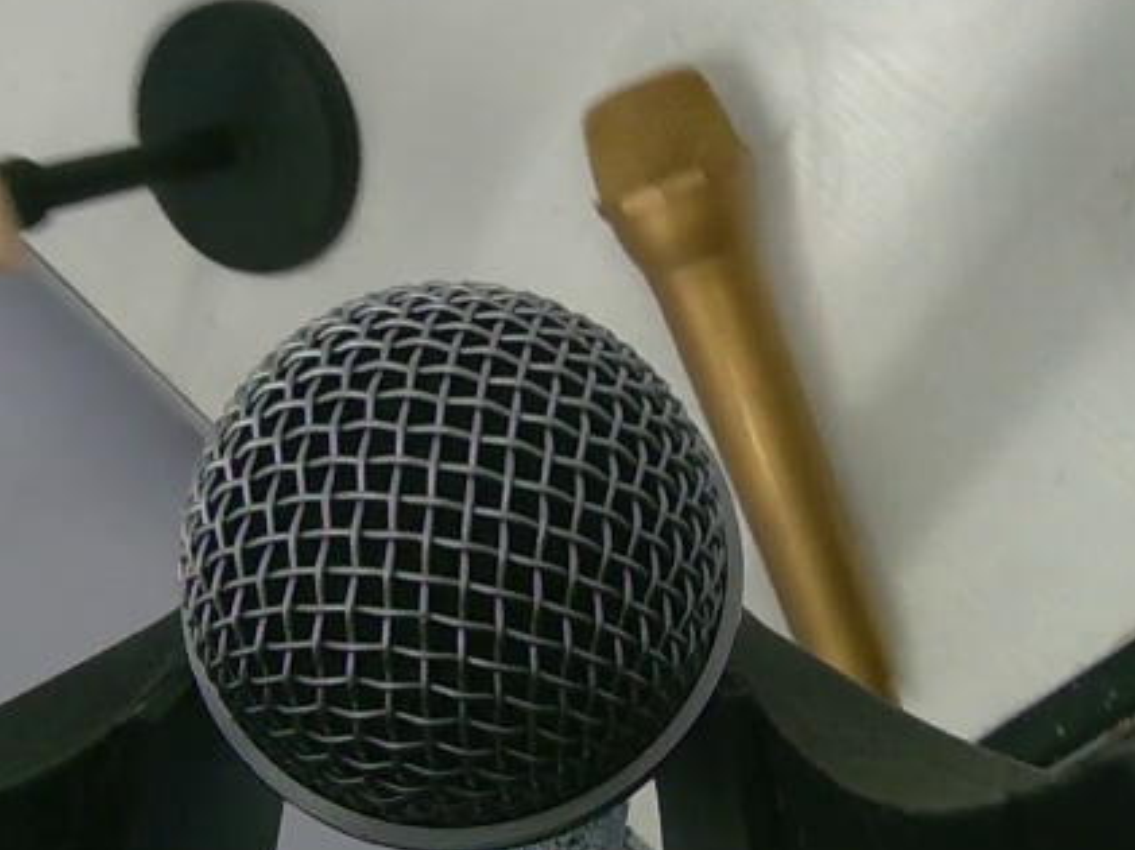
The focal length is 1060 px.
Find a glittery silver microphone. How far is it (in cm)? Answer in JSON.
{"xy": [465, 565], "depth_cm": 8.6}
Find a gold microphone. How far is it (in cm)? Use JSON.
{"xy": [667, 157], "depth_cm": 30.4}
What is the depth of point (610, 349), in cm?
9.8
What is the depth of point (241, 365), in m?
0.491
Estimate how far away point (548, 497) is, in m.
0.088
